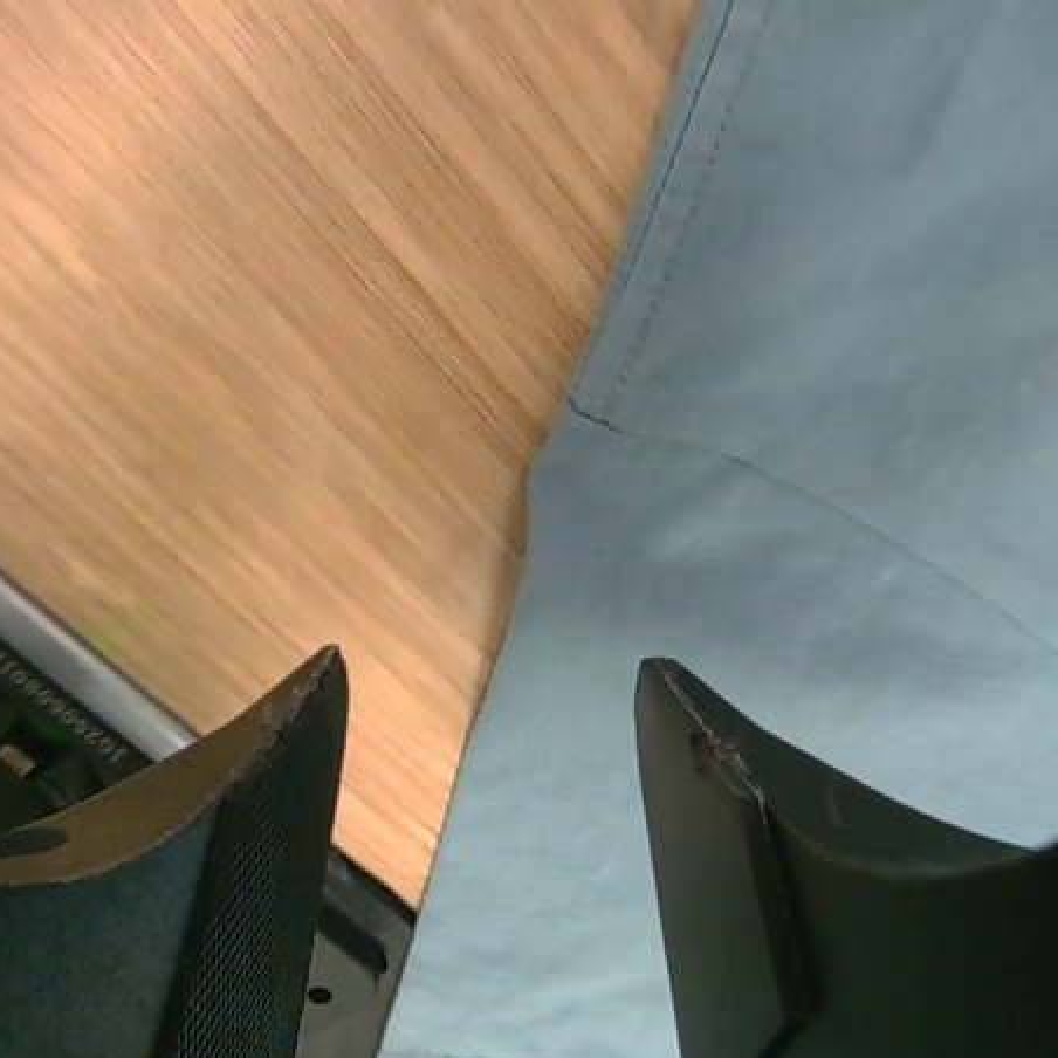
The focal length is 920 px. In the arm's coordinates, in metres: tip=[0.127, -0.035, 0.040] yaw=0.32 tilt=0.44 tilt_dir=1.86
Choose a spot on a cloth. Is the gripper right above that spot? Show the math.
Cloth: at (902, 457)
Spot straight below the gripper: (495, 588)
Error right in the picture ≈ 0.073 m
Error up in the picture ≈ 0.027 m
Picture right, in the arm's axes = (cos(yaw), sin(yaw)) = (cos(0.32), sin(0.32)) = (0.949, 0.315)
Picture up, in the arm's axes = (-sin(yaw), cos(yaw)) = (-0.315, 0.949)
Move = error right · picture right + error up · picture up = 0.073 · (0.949, 0.315) + 0.027 · (-0.315, 0.949) = (0.061, 0.049) m
Target = tip + move = (0.127, -0.035) + (0.061, 0.049) = (0.188, 0.014) m
Length of the move = √(0.061² + 0.049²) = 0.078 m
Lined up (within 0.02 m)? 0.078 ≥ 0.02, so no
